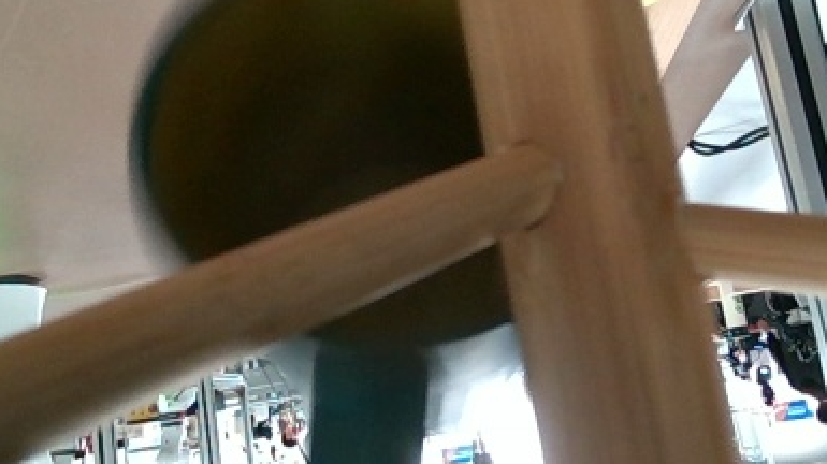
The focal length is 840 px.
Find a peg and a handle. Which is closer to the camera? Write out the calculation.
Peg: pixel (170, 338), depth ~ 7.5 cm
Handle: pixel (361, 426), depth ~ 13.0 cm
Depths: 7.5 < 13.0
Closer to the camera: peg
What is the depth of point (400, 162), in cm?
15.7
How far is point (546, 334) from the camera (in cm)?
9.9
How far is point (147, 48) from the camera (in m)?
0.553
